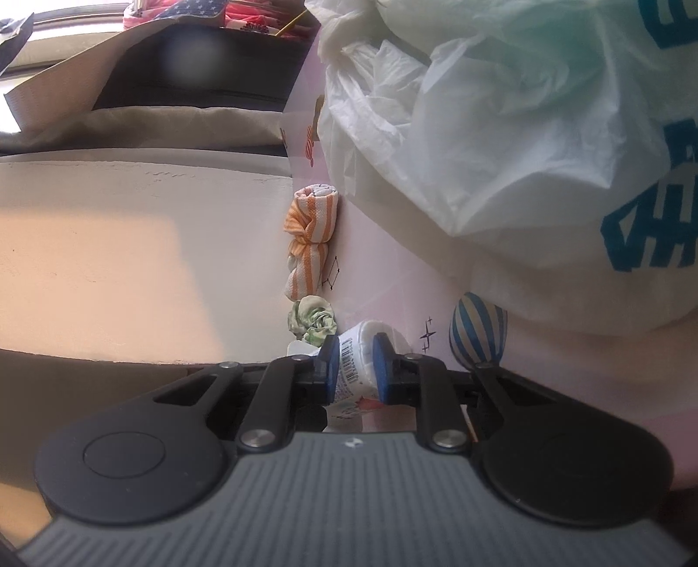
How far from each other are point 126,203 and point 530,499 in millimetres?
511

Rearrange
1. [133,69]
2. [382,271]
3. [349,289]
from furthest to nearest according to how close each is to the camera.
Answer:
[133,69], [349,289], [382,271]

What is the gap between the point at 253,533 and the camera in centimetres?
3.3

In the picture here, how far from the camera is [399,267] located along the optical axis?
0.770 feet

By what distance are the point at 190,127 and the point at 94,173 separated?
0.177 m

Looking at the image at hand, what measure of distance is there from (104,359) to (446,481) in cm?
42.9

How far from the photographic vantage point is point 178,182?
1.398 ft

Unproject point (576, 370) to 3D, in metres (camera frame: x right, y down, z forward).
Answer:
(0.093, 0.044, 0.108)

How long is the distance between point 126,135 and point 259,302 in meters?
0.374

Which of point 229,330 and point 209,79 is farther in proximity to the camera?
point 209,79

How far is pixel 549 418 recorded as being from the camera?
5.6 cm

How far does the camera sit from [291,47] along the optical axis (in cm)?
71.0

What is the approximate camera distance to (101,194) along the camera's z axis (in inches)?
14.25

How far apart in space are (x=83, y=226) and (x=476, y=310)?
1.600ft

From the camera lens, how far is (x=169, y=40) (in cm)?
53.7

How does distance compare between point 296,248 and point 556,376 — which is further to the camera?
point 296,248

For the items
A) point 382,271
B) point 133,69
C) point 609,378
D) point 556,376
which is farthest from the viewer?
point 133,69

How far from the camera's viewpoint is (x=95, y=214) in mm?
351

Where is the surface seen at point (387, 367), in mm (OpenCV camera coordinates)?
(10, 31, 97)

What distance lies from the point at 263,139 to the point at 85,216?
0.329 metres

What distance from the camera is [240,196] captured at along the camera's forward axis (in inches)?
18.41

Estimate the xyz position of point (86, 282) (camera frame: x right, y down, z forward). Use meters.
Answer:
(-0.356, 0.021, 0.322)
